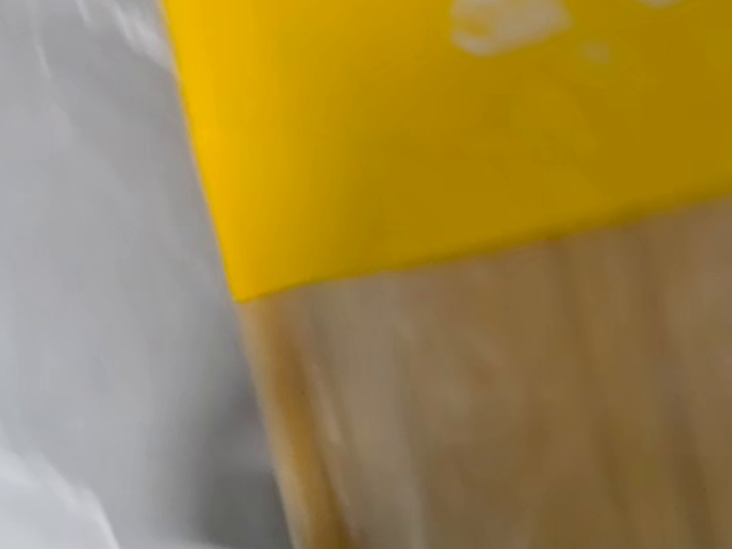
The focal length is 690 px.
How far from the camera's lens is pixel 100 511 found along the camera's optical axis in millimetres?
110

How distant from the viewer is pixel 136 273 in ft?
0.346

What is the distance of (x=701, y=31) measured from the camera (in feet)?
0.256

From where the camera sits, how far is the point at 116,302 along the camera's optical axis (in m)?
0.107

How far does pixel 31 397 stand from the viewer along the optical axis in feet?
0.365

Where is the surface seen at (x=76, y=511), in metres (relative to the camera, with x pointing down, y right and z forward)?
(0.039, -0.050, 0.111)

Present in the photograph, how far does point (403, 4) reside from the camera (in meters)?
0.081

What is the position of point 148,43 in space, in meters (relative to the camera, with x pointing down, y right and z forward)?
(-0.033, -0.034, 0.102)

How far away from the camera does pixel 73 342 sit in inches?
4.28

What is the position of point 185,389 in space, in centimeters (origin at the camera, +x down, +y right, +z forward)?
(1.7, -2.9, 10.5)

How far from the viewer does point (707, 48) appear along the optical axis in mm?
78

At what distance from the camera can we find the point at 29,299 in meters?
0.110
